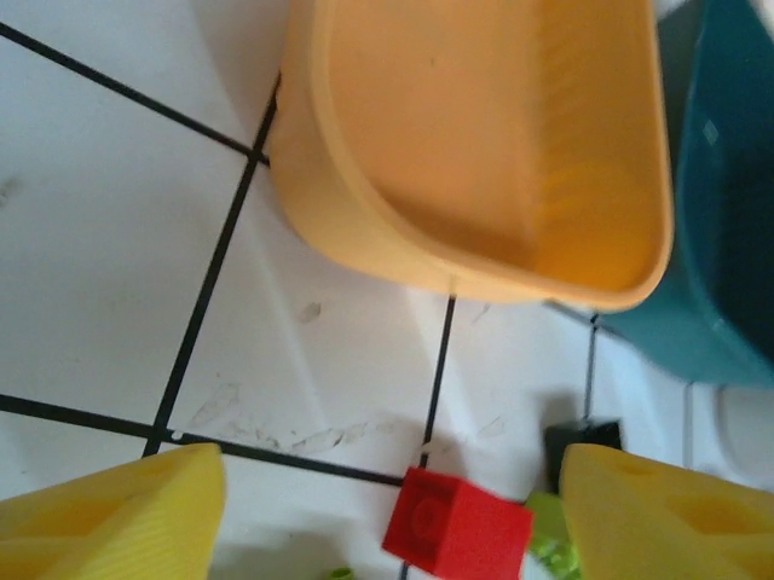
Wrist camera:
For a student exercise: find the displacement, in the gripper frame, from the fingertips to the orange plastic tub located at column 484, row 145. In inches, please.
1.8 in to the right; 1.3 in up; 6.9 in forward
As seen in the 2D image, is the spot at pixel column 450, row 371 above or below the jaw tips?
above
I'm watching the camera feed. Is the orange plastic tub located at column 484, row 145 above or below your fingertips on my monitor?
above
